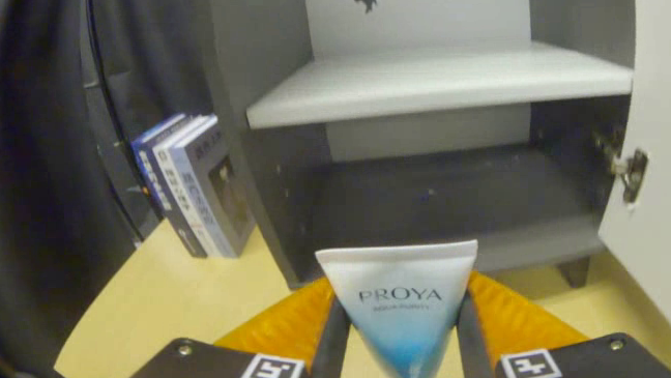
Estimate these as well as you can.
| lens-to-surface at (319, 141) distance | 466 millimetres. |
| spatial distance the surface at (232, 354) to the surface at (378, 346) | 64 millimetres. |
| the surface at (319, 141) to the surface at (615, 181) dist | 372 millimetres. |
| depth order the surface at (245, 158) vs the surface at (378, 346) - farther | The surface at (245, 158). |
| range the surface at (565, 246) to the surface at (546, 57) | 234 millimetres. |
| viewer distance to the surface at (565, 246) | 286 millimetres. |
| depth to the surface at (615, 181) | 248 millimetres. |
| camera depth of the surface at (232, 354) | 81 millimetres. |
